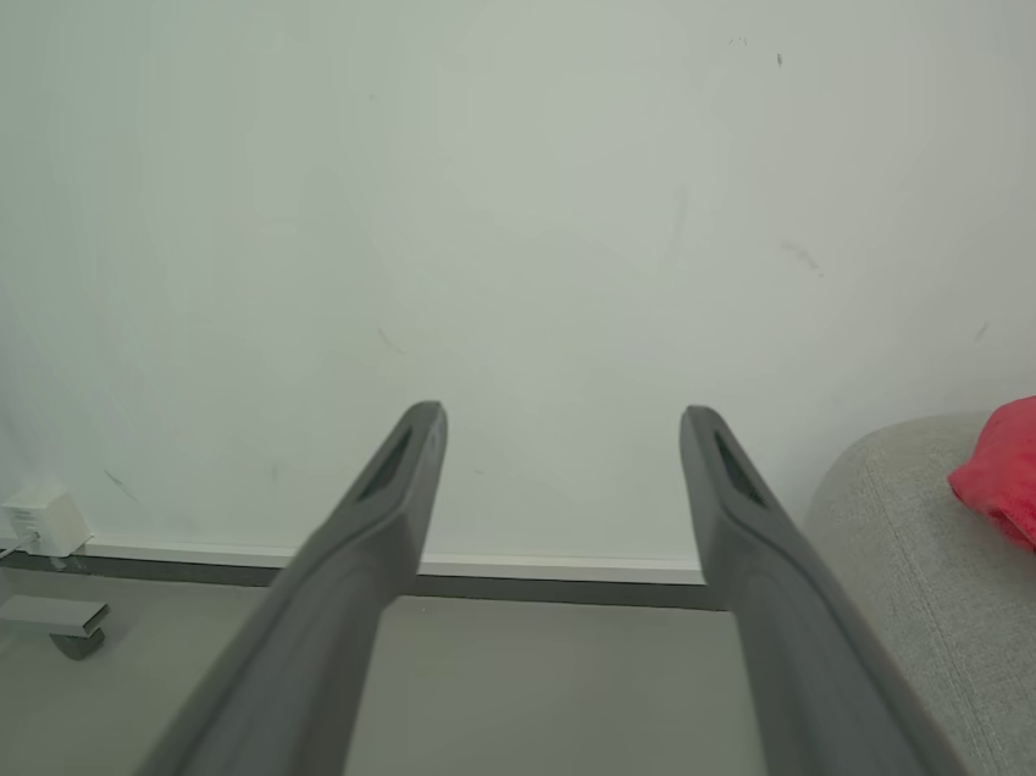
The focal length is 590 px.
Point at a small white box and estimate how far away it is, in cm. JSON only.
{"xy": [43, 511], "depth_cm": 83.0}
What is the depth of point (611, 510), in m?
0.701
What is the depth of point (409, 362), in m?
0.662
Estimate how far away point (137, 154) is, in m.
0.611
